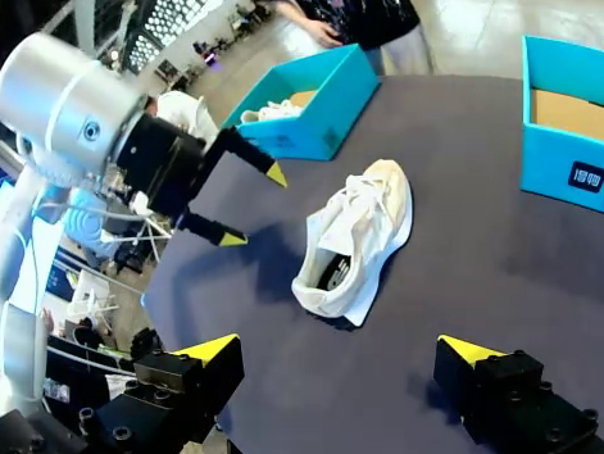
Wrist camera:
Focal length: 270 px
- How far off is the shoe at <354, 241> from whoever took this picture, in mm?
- Around 345 mm.
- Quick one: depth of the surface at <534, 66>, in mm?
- Around 318 mm.
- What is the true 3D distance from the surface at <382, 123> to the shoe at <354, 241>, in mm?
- Around 365 mm.
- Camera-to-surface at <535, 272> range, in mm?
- Around 263 mm.
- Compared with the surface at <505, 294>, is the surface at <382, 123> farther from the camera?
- Yes.
